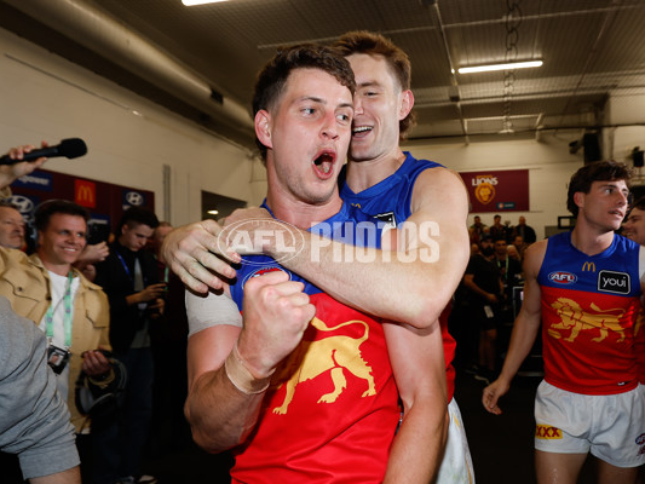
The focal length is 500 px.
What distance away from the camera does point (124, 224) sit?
4128 millimetres

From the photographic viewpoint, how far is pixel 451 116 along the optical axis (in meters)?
13.0

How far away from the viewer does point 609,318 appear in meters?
2.78

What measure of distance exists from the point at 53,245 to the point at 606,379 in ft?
10.9

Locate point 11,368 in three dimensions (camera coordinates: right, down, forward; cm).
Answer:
(-73, 30, 118)

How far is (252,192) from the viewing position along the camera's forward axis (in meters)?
14.0

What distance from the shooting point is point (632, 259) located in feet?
9.28

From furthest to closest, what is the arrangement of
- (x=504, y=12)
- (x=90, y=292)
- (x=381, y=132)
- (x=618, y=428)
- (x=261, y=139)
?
(x=504, y=12) > (x=90, y=292) > (x=618, y=428) > (x=381, y=132) > (x=261, y=139)

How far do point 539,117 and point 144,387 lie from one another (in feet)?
40.8

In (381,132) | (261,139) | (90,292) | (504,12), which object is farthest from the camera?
(504,12)

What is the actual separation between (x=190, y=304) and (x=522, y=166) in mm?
14140

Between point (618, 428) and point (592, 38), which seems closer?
point (618, 428)

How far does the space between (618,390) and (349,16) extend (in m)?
6.81

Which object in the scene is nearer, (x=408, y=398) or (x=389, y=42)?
(x=408, y=398)

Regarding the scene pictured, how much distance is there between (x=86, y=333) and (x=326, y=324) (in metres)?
2.31

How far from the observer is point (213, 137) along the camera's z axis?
1208cm

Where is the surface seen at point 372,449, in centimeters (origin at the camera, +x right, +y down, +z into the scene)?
(12, 52, 124)

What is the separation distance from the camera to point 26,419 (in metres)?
1.25

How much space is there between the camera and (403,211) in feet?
5.48

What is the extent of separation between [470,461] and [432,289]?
1.20m

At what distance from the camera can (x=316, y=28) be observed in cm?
810

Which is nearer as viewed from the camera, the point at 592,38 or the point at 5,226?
the point at 5,226

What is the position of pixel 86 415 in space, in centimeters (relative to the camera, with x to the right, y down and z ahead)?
(-138, 102, 293)
